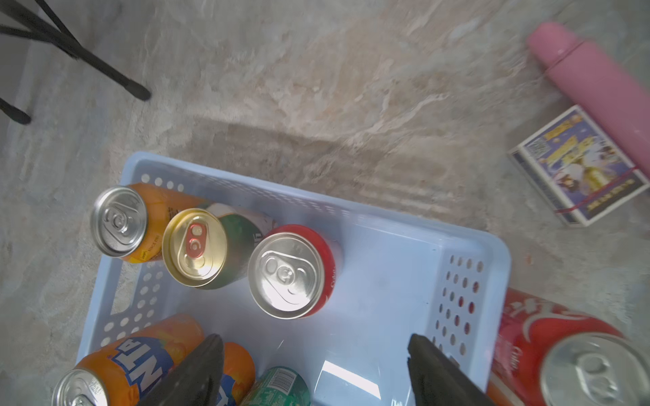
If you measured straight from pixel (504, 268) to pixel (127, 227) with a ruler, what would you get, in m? approx. 0.285m
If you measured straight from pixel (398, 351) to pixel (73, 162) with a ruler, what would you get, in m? approx. 0.530m
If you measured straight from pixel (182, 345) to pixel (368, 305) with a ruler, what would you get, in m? approx. 0.207m
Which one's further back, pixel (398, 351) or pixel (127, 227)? pixel (398, 351)
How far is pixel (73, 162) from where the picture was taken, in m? approx. 0.360m
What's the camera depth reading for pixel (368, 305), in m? approx. 0.252m
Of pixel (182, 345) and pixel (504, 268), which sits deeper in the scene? pixel (182, 345)
